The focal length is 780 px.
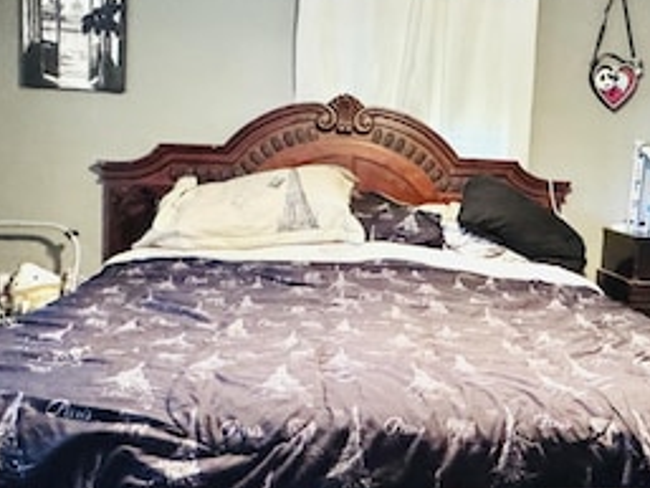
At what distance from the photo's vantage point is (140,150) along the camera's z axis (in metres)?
3.51

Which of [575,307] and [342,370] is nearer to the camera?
[342,370]

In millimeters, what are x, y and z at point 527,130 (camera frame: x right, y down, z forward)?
(925, -515, 3448)

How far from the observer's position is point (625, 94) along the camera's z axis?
3.46 meters

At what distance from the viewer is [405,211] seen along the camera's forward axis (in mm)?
3124

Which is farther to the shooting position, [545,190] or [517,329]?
[545,190]

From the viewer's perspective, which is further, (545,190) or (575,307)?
(545,190)

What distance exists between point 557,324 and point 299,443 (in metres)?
0.95

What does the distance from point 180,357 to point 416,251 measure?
4.60 ft

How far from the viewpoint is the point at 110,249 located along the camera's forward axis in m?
3.50

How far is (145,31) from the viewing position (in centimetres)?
344

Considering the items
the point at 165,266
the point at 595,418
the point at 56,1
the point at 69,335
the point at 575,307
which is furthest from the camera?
the point at 56,1

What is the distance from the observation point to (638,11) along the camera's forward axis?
136 inches

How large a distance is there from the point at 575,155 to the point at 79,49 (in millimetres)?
2219

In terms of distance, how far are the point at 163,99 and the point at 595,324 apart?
7.25ft

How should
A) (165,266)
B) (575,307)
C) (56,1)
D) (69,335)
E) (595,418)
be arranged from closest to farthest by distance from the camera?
(595,418) → (69,335) → (575,307) → (165,266) → (56,1)

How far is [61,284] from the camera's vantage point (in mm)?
3410

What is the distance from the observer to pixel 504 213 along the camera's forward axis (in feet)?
9.95

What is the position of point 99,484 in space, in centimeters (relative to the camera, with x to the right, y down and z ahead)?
(-35, 38, 130)

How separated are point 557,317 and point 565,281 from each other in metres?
0.57

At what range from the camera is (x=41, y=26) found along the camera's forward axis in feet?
11.2

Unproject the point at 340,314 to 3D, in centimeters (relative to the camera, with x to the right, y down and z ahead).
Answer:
(5, 18, 205)

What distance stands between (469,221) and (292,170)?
743mm
